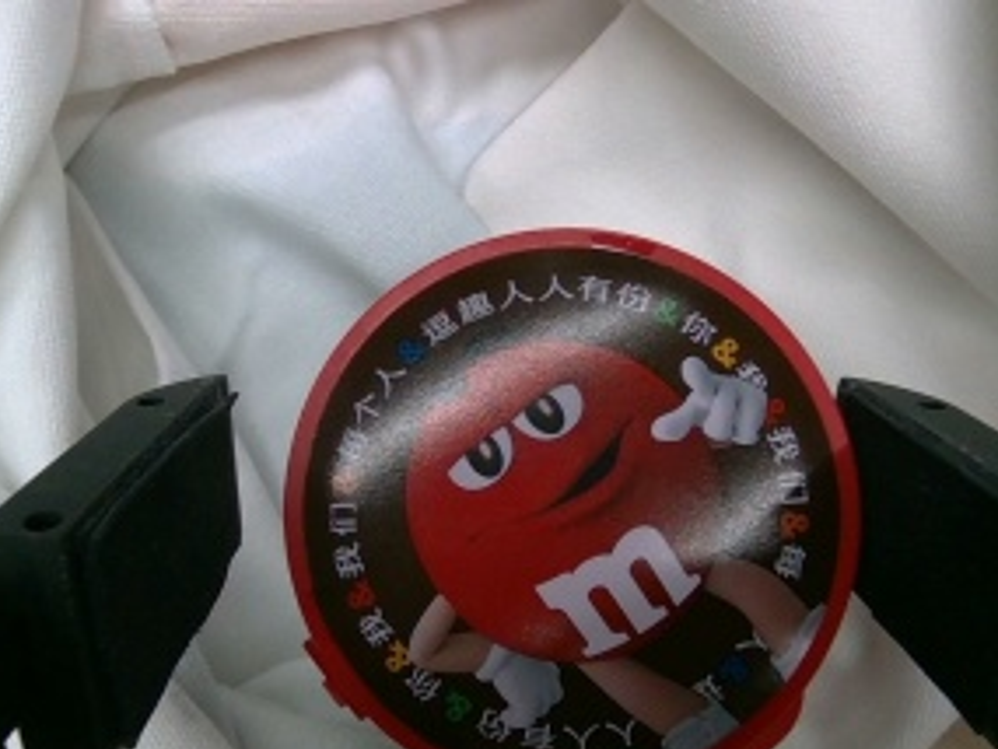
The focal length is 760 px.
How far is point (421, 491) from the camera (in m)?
0.07
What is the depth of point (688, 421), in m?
0.07
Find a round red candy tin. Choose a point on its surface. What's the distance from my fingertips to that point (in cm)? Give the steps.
Where the fingertips would meet: at (547, 433), depth ~ 11.2 cm
Round red candy tin: at (569, 502), depth ~ 8.2 cm
Ahead = object depth - fingertip depth = 8.2 - 11.2 = -3.0 cm
Right of the fingertips ~ 0.0 cm
Down from the fingertips ~ 0.7 cm
Straight-line distance = sqrt(ahead**2 + right**2 + down**2) = sqrt((-3.0)**2 + 0.0**2 + 0.7**2) = 3.1 cm
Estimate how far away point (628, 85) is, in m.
0.16
